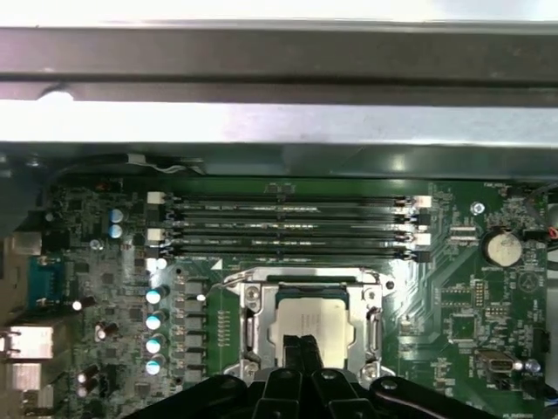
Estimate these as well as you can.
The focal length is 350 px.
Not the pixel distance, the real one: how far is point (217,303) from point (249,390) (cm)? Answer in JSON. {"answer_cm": 10.3}
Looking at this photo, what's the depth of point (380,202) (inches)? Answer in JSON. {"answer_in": 8.0}
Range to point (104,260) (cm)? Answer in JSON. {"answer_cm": 20.6}
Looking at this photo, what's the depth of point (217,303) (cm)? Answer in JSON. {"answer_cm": 20.6}
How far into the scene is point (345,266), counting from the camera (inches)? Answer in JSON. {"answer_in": 8.0}
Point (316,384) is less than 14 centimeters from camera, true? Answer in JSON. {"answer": true}
